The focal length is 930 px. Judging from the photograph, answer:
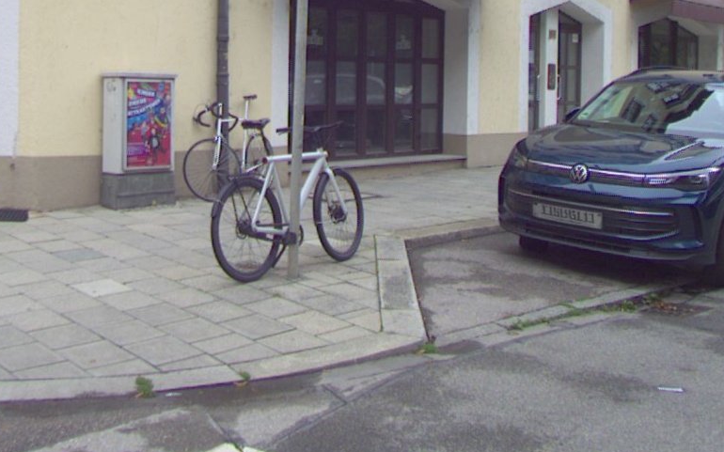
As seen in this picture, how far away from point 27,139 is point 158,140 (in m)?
1.36

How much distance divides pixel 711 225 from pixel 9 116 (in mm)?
6083

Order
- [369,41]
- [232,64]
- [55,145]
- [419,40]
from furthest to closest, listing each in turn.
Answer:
[369,41], [419,40], [232,64], [55,145]

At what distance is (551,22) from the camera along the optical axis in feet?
55.1

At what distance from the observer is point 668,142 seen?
7.94 metres

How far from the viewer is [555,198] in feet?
26.3

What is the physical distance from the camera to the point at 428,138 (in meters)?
15.1

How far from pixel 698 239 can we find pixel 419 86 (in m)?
6.97

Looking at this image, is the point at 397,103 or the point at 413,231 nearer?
the point at 413,231

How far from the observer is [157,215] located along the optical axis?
8.90 meters

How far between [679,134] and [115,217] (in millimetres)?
4933

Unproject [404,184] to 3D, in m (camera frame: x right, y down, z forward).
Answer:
(0.50, -0.51, 11.97)

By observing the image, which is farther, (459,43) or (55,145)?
(459,43)

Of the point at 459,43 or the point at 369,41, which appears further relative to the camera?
the point at 369,41

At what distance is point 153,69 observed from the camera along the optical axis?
923 centimetres

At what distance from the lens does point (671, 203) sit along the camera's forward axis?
301 inches

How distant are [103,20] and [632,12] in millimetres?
12294

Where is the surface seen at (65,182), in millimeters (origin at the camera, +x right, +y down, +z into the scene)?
(-2917, -379, 8938)

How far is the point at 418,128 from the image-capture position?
14.3 m

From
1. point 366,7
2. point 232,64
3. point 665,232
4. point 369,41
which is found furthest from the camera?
point 369,41

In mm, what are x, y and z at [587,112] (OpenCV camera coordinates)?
(2085, -1062, 9336)

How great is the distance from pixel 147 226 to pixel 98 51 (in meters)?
1.98

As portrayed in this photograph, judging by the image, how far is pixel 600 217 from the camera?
7.82 m
